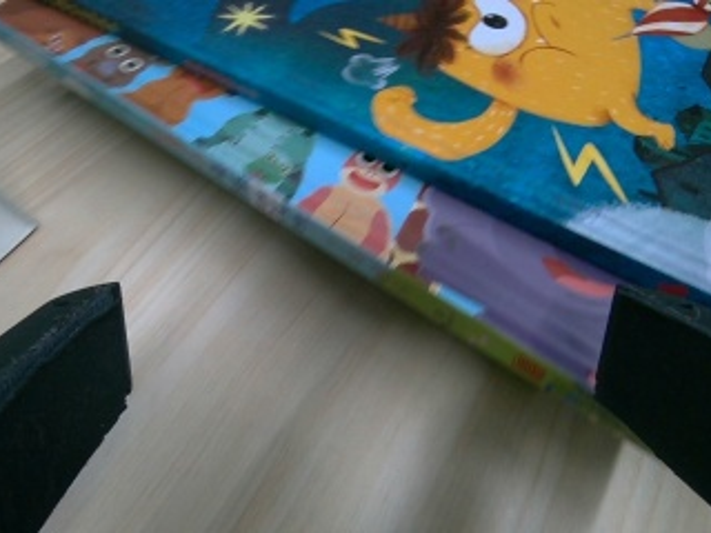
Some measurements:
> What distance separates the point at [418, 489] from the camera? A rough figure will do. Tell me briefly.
Its depth is about 13 centimetres.
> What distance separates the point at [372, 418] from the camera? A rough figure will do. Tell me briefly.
Its depth is about 14 centimetres.
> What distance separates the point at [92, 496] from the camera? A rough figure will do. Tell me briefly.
Its depth is about 12 centimetres.
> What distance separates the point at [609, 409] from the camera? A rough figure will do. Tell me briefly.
Its depth is about 9 centimetres.
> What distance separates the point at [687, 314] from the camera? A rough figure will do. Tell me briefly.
Its depth is about 8 centimetres.
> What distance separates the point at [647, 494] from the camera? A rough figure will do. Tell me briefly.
Its depth is about 13 centimetres.
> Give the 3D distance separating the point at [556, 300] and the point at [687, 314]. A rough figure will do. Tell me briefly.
Looks like 4 centimetres.
